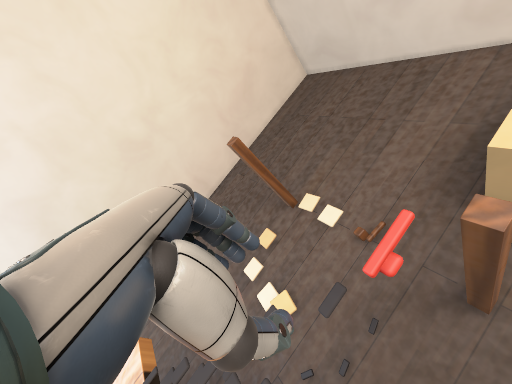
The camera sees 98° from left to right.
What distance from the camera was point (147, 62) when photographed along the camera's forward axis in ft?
5.702

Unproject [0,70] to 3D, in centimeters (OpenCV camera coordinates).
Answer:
(-154.8, -73.6, 136.1)

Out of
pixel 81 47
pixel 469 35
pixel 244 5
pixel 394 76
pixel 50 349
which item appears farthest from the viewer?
pixel 244 5

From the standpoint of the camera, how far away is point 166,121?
193.6cm

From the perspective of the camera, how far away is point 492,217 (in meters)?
0.394

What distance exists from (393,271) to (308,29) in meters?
2.388

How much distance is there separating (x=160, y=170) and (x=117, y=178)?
34.1 centimetres

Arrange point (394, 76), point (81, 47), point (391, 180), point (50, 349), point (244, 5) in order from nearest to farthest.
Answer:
point (50, 349) → point (391, 180) → point (81, 47) → point (394, 76) → point (244, 5)

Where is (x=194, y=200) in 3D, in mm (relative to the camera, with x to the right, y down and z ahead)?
(-37, 5, 133)

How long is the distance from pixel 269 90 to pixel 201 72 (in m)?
0.743

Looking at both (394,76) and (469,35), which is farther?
(394,76)

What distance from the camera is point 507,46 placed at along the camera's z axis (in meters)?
1.284

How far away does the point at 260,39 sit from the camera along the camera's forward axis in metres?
2.158

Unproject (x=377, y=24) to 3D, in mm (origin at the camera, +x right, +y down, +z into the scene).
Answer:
(892, -1230, 1649)

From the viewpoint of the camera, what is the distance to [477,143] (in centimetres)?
110.0

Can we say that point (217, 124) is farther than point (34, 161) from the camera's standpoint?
Yes

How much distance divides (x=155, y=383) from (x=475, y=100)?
6.204ft

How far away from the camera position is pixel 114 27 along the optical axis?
1576 millimetres

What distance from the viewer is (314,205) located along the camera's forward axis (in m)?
1.468

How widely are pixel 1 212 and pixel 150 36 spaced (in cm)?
163.9

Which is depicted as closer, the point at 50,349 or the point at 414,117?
the point at 50,349

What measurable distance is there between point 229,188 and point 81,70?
4.642ft

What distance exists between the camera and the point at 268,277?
1398 mm
